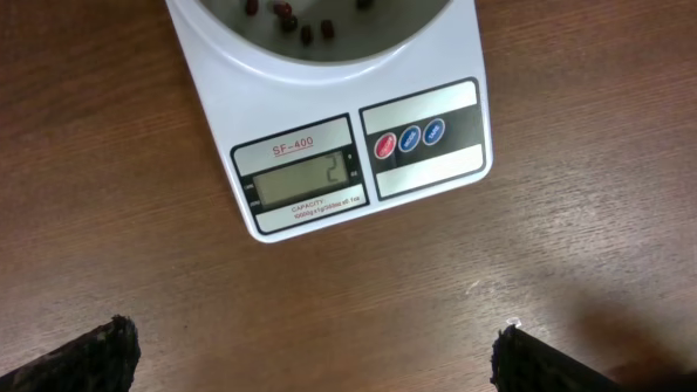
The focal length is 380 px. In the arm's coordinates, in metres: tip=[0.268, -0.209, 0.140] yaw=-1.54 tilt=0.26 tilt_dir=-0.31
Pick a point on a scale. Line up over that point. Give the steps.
Scale: pixel (349, 116)
Spot straight below the gripper: (301, 221)
Offset right in the picture ≈ 0.027 m
Offset up in the picture ≈ 0.060 m
Picture right, in the arm's axes = (cos(yaw), sin(yaw)) = (cos(-1.54), sin(-1.54)) = (0.031, -1.000)
Picture up, in the arm's axes = (-sin(yaw), cos(yaw)) = (1.000, 0.031)
Move = offset right × picture right + offset up × picture up = 0.027 × (0.031, -1.000) + 0.060 × (1.000, 0.031) = (0.061, -0.025) m
Goal = tip + move = (0.268, -0.209) + (0.061, -0.025) = (0.329, -0.234) m
Length of the move = √(0.061² + (-0.025)²) = 0.066 m
Lined up before moving (within 0.02 m)? 0.066 ≥ 0.02, so no
